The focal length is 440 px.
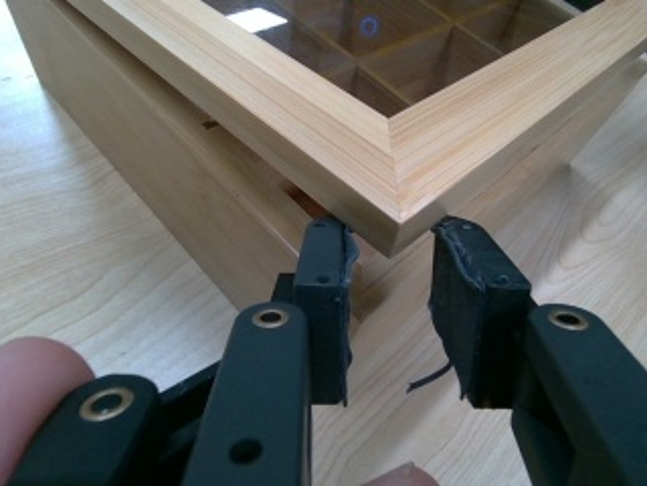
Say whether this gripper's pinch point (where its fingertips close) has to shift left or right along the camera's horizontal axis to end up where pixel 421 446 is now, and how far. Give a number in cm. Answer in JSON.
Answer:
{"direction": "right", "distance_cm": 2.3}

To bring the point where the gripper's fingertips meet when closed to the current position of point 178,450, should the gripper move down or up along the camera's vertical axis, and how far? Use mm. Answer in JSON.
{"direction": "down", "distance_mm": 22}

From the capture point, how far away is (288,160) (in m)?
0.097

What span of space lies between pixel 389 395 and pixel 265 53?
0.447 feet

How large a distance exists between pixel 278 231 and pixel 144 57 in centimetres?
6.7

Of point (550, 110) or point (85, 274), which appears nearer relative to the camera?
point (550, 110)

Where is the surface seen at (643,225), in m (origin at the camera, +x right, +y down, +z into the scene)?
(0.203, -0.011, 0.265)

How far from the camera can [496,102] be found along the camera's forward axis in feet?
0.371

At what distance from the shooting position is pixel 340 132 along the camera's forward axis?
95 millimetres

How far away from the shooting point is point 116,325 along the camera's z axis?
0.179m

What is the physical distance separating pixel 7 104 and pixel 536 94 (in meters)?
0.254

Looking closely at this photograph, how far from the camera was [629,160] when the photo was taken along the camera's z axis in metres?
0.303

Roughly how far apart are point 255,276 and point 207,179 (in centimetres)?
3.6

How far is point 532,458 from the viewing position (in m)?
0.067

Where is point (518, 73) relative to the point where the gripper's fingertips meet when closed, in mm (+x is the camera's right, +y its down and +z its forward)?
(43, -59, 16)

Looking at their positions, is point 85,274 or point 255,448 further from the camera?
point 85,274

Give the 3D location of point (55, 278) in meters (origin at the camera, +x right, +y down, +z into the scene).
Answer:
(-0.110, 0.015, 0.186)

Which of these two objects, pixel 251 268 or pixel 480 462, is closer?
pixel 251 268

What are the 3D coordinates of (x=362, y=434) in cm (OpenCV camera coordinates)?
(1.5, 7.4, 17.0)

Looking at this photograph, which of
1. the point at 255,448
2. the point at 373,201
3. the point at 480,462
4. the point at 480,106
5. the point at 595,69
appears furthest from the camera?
the point at 480,462

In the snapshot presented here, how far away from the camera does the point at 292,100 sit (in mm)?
101

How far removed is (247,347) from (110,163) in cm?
19.4

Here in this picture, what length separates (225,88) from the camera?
0.101 m

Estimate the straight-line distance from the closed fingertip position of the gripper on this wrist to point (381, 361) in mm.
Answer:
86

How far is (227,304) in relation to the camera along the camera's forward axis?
0.191 m

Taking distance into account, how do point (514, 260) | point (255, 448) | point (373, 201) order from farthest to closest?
point (514, 260), point (373, 201), point (255, 448)

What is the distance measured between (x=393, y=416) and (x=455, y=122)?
12.2cm
